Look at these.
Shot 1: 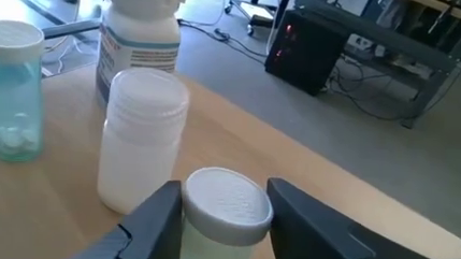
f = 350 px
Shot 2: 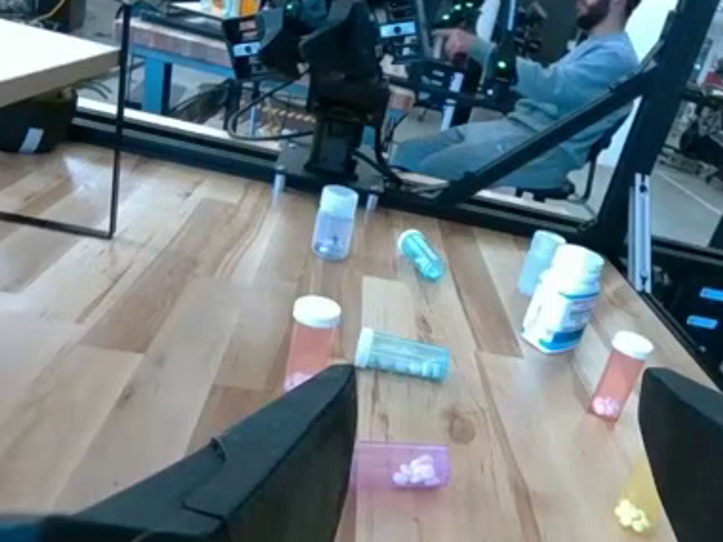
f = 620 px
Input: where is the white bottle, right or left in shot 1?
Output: left
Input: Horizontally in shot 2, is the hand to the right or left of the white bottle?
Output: left
